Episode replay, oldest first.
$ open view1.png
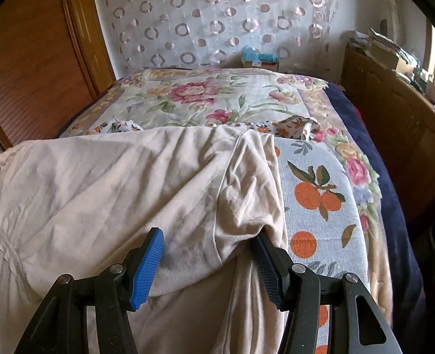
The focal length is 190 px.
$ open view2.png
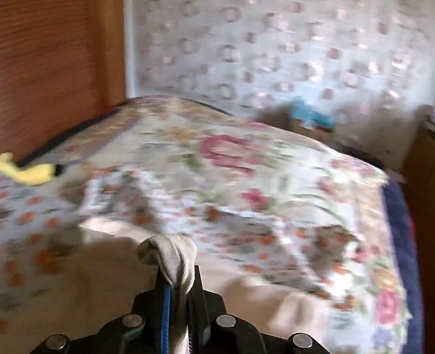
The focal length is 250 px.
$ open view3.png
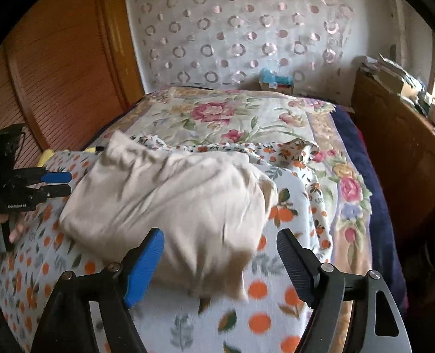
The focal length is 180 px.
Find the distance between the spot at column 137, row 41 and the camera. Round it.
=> 1.5m.
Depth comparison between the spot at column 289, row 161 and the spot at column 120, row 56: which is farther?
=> The spot at column 120, row 56.
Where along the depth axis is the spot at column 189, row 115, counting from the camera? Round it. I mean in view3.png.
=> 1.0m.
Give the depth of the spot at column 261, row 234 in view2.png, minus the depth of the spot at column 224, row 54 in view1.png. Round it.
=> -1.0m.
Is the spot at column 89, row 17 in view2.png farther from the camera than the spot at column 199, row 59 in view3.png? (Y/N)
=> N.
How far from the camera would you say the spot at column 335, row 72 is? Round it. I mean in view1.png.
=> 1.4m.
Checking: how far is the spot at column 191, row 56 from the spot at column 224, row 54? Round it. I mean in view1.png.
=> 0.3m.
